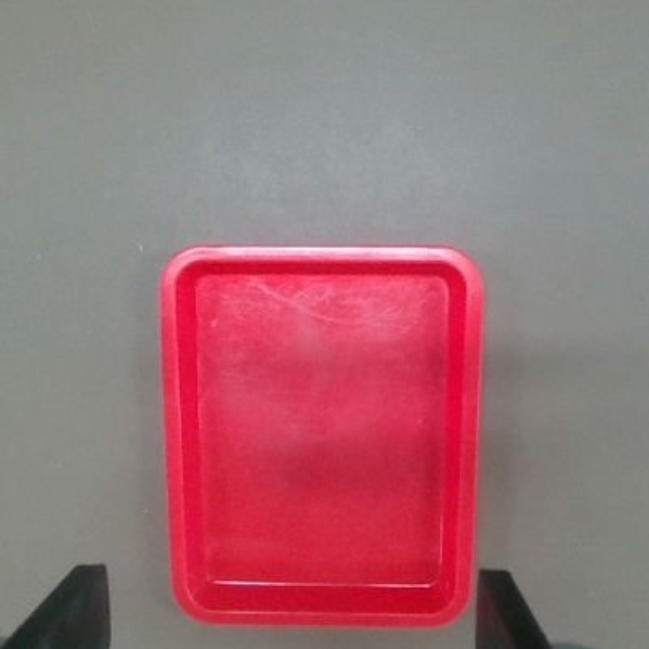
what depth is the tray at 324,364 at about 551 millimetres
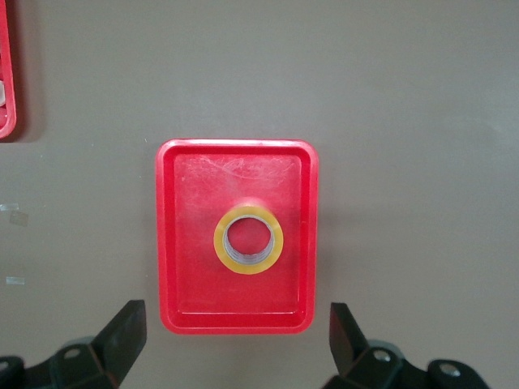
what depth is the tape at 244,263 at about 508 millimetres
